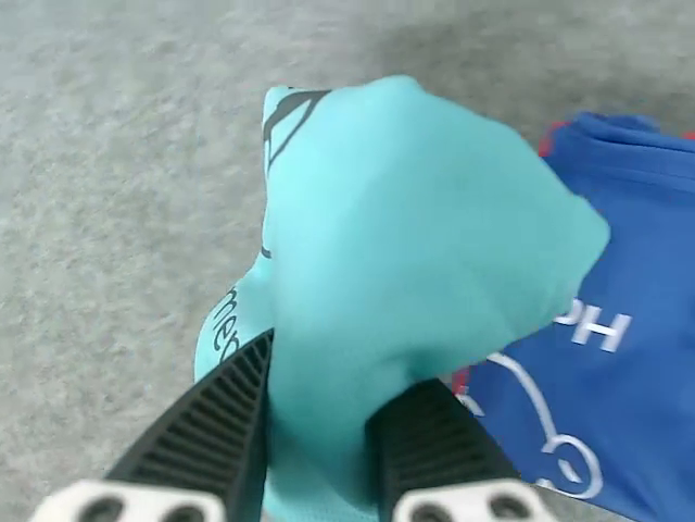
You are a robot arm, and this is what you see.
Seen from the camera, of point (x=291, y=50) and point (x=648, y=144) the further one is point (x=291, y=50).
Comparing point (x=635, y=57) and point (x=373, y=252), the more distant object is point (x=635, y=57).
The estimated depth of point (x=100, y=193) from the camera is 30.3 centimetres.
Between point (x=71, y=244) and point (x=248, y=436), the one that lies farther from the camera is point (x=71, y=244).
